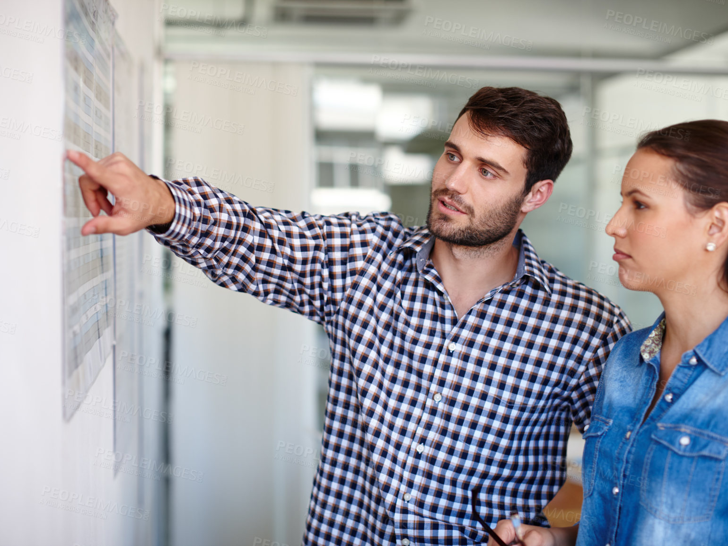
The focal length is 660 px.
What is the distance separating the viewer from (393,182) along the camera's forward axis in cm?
297

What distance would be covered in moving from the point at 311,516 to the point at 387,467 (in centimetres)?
28

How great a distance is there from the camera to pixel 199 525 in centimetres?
283

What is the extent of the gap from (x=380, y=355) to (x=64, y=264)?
2.19ft

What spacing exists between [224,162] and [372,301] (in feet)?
5.20

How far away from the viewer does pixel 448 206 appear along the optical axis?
1421 mm

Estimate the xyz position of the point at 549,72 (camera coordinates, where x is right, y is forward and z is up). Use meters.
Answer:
(0.83, 2.95, 0.90)

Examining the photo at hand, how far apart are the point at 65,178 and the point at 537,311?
0.95m

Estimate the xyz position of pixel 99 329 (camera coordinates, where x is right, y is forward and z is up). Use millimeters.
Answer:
(-543, 1372, -115)

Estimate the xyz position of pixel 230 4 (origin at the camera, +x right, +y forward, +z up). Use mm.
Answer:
(-572, 2854, 1151)

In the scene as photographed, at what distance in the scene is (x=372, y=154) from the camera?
9.75 ft

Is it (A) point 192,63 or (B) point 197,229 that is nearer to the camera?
(B) point 197,229

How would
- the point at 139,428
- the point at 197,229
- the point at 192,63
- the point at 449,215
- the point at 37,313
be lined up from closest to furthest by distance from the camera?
the point at 37,313
the point at 197,229
the point at 449,215
the point at 139,428
the point at 192,63

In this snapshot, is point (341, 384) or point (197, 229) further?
point (341, 384)

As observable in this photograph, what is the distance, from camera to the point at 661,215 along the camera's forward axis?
100cm

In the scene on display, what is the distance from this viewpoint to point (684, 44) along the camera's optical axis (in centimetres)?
306

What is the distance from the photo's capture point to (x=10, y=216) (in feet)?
2.83

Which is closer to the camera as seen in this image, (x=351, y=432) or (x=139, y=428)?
(x=351, y=432)

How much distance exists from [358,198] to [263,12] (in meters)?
0.90

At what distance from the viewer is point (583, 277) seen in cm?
307

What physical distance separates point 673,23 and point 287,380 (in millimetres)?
2408

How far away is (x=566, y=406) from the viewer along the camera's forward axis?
1.40m

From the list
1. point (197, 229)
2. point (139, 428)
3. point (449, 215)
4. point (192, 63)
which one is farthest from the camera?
point (192, 63)
